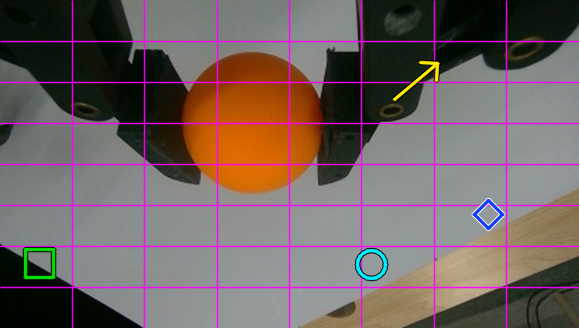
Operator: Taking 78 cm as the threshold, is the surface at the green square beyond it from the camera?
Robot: no
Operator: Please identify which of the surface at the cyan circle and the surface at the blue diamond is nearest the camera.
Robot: the surface at the blue diamond
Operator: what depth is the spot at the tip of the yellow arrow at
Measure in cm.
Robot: 6.9 cm
